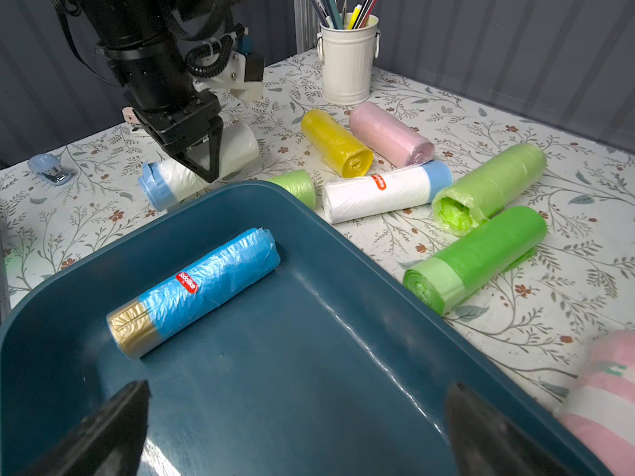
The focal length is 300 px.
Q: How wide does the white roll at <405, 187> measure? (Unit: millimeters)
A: Approx. 41 mm.
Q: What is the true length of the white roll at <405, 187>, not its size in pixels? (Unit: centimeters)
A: Approx. 15.1 cm.
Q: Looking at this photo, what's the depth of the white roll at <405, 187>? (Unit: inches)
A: Approx. 13.3 in.
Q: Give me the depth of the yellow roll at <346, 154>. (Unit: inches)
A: Approx. 15.2 in.
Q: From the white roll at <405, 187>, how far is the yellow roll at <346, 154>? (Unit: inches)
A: Approx. 3.5 in.
